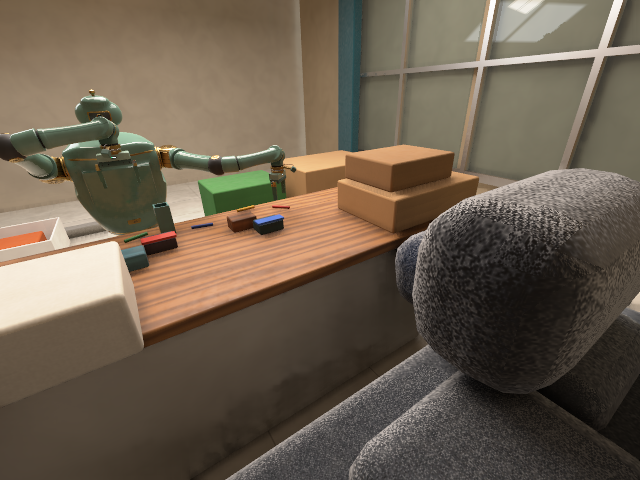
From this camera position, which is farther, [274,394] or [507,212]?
[274,394]

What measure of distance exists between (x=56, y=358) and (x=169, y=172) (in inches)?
195.26

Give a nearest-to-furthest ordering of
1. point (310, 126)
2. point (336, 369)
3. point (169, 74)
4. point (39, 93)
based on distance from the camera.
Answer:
point (336, 369), point (39, 93), point (169, 74), point (310, 126)

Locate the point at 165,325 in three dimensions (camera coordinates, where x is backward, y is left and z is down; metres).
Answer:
(-0.833, 0.433, 0.240)

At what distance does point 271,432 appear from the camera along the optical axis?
4.316ft

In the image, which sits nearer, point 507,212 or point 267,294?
point 507,212

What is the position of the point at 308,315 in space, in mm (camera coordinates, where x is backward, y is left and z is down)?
(-1195, 46, 304)

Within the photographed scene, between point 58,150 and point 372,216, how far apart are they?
4.864 meters

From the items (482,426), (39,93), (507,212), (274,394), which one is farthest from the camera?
(39,93)

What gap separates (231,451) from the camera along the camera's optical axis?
1.230m

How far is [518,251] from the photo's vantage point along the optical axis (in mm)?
506

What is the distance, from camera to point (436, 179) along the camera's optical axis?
1.476m

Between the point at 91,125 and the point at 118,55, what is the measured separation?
164.35 inches

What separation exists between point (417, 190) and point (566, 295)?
0.936 m

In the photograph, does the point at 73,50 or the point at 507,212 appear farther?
the point at 73,50

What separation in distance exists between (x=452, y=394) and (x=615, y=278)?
394 mm

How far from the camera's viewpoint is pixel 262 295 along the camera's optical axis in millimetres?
980

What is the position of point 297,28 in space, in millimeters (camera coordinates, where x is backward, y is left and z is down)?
(-5292, 401, -3768)

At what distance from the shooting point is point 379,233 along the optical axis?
1332mm

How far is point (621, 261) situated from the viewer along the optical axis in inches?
20.88

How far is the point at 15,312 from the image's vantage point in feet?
2.023

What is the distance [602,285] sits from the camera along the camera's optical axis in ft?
1.619

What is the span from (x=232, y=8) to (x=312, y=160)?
340.4 cm
